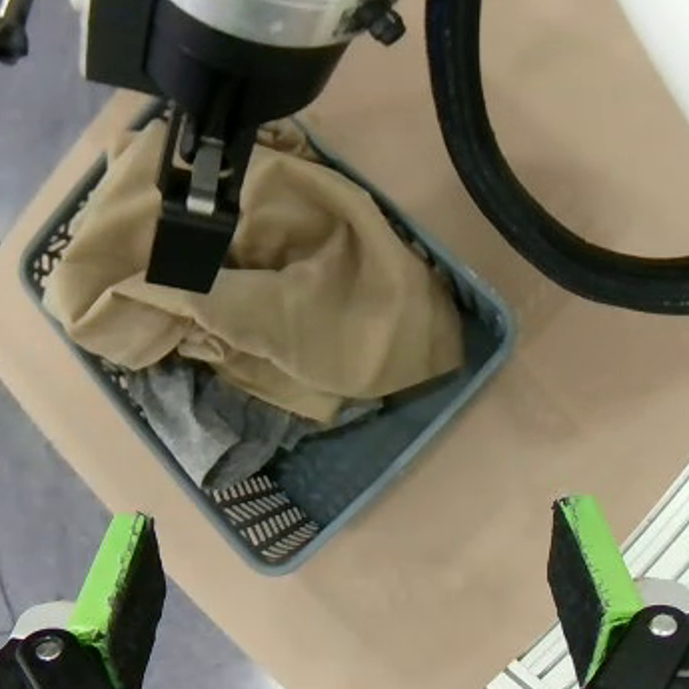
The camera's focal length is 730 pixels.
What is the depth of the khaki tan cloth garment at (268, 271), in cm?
44.5
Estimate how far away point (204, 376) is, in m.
0.468
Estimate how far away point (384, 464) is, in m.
0.532
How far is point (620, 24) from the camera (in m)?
0.539
